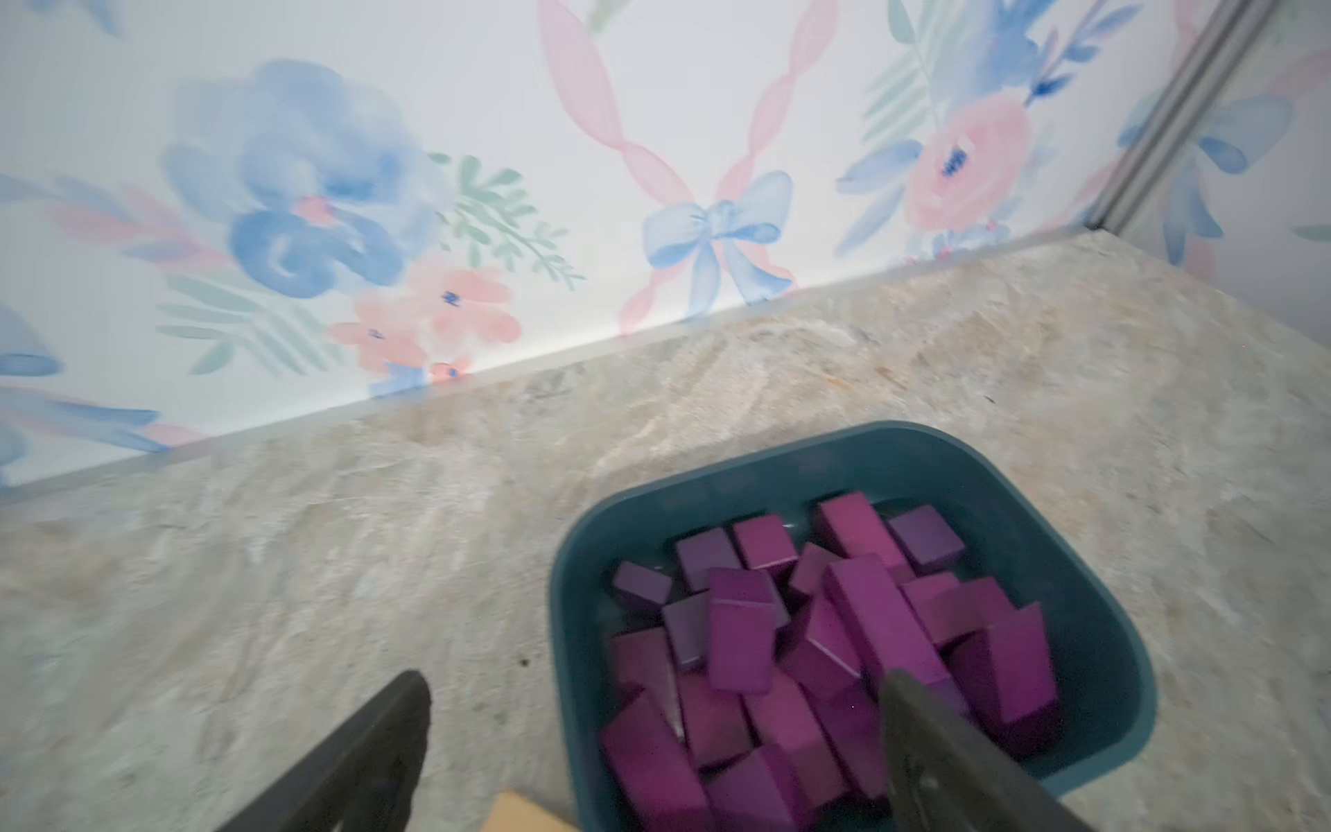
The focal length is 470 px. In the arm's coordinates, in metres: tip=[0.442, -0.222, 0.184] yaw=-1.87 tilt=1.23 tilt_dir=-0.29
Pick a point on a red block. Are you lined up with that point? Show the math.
Red block: pixel (783, 720)
Spot straight below the gripper: (670, 795)
Gap right in the image ~ 0.055 m
Gap up in the image ~ 0.028 m
Image right, in the arm's axes = (cos(yaw), sin(yaw)) = (cos(-1.87), sin(-1.87)) = (-0.295, -0.956)
Image up, in the arm's axes = (-sin(yaw), cos(yaw)) = (0.956, -0.295)
Move = gap right * image right + gap up * image up = 0.055 * (-0.295, -0.956) + 0.028 * (0.956, -0.295) = (0.011, -0.061) m
Goal = tip + move = (0.442, -0.222) + (0.011, -0.061) = (0.453, -0.283) m
Distance to move = sqrt(0.011**2 + (-0.061)**2) = 0.062 m
Lined up (within 0.02 m)? 0.062 >= 0.02, so no
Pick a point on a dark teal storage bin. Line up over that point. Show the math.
Dark teal storage bin: pixel (894, 460)
Spot straight below the gripper: (670, 795)
Gap right in the image ~ 0.142 m
Gap up in the image ~ 0.151 m
Image right, in the arm's axes = (cos(yaw), sin(yaw)) = (cos(-1.87), sin(-1.87)) = (-0.295, -0.956)
Image up, in the arm's axes = (-sin(yaw), cos(yaw)) = (0.956, -0.295)
Move = gap right * image right + gap up * image up = 0.142 * (-0.295, -0.956) + 0.151 * (0.956, -0.295) = (0.102, -0.180) m
Goal = tip + move = (0.442, -0.222) + (0.102, -0.180) = (0.544, -0.402) m
Distance to move = sqrt(0.102**2 + (-0.180)**2) = 0.207 m
Lined up to begin with (within 0.02 m)? 0.207 >= 0.02, so no
